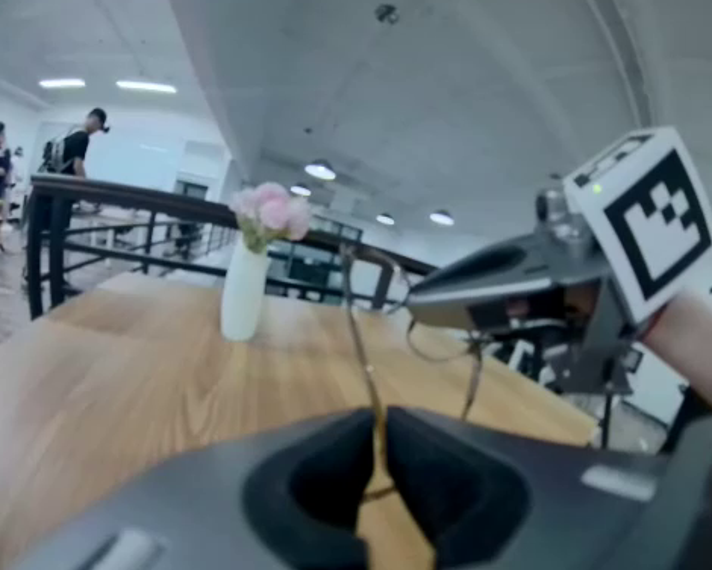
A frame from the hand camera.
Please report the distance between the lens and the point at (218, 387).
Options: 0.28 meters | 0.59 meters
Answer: 0.28 meters
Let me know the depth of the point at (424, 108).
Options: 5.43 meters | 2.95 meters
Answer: 2.95 meters
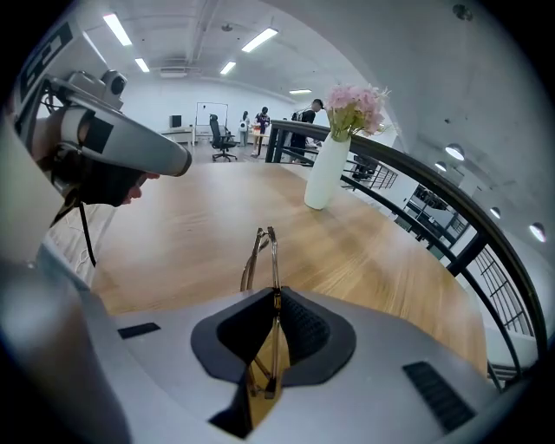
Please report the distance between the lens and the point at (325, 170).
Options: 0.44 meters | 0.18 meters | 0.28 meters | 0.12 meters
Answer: 0.28 meters
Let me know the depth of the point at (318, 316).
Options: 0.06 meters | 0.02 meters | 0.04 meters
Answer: 0.06 meters
